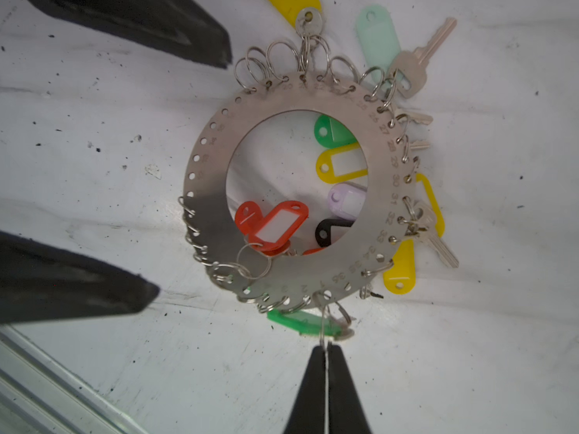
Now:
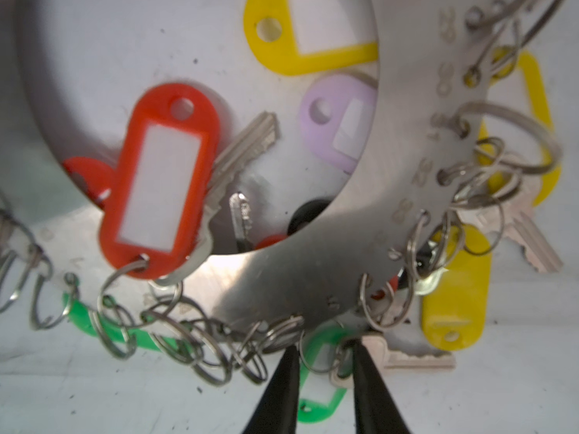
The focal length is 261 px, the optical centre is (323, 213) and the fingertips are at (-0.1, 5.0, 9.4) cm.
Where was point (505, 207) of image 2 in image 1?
[423, 233]
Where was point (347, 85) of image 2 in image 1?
[346, 187]
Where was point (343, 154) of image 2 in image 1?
[344, 214]
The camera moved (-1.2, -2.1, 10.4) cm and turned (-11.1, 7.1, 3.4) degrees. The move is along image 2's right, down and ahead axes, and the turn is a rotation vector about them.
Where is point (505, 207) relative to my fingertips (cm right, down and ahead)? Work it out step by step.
Match in image 1: (423, 233)
Lens distortion: small
With the camera's turn undone = (423, 233) rotated by (11.1, -7.1, -3.4) degrees = (387, 178)
Disparity in x = 387 - 505 = -118 px
Pixels from centre = 387 - 323 = 64 px
Depth = (focal length × move right - pixels from centre × move ahead) / disparity = (261 × (-1.2) - 64 × 10.4) / (-118) = (-313.2 - 665.6) / (-118) = -978.8 / (-118) = 8.3 cm
Right of the camera = (x - centre x) × depth / focal length = (505 - 323) × 8.3 / 261 = 5.8 cm
Down from the camera = (y - centre y) × depth / focal length = (207 - 213) × 8.3 / 261 = -0.2 cm
From the fingertips = (right, down, depth) - fingertips = (5.8, -0.2, 8.3) - (-0.1, 5.0, 9.4) = (5.9, -5.2, -1.1) cm
Between the fingers? no
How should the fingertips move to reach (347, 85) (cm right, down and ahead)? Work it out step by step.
Match in image 1: (346, 187)
Lens distortion: small, but non-square pixels can throw off triangulation
Estimated depth ≈ 7.4 cm
Right of the camera ≈ 0.7 cm
Down from the camera ≈ -3.4 cm
From the fingertips = (right, down, depth) - fingertips = (0.7, -3.4, 7.4) - (-0.1, 5.0, 9.4) = (0.8, -8.4, -2.0) cm
Between the fingers? no
